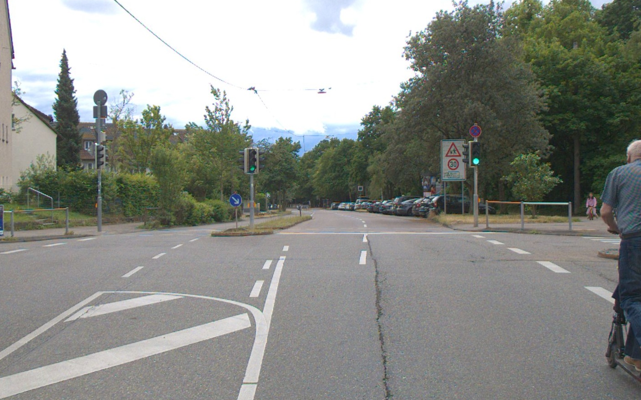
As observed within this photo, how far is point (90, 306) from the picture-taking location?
29.2 feet

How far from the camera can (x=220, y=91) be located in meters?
48.5

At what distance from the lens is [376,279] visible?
11.2 metres

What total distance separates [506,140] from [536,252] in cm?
2565

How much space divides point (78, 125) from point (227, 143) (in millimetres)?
36766

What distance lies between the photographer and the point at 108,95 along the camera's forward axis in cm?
2783

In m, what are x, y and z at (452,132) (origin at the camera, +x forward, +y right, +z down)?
(41.53, 7.39, -3.61)

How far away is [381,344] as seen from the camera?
6877mm

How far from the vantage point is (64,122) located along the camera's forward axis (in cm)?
7590

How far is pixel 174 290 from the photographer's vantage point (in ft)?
33.4

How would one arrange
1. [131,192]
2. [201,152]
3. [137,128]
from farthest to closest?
1. [137,128]
2. [201,152]
3. [131,192]

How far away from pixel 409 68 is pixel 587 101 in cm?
1137

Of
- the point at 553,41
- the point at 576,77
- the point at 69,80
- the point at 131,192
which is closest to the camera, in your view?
the point at 131,192

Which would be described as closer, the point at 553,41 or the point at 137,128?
the point at 553,41

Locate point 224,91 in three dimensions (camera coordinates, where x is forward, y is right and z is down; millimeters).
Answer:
(48713, -6400, -6905)

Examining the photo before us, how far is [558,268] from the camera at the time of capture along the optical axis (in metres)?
12.6

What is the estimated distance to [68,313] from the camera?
843cm

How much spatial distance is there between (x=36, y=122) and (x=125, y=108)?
25.9 feet

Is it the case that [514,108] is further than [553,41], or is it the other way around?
[553,41]

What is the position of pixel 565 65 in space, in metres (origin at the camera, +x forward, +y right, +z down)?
(43.20, 14.27, -7.47)

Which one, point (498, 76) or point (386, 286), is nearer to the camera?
point (386, 286)

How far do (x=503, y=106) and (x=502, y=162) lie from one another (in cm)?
330

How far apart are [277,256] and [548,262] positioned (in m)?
5.16
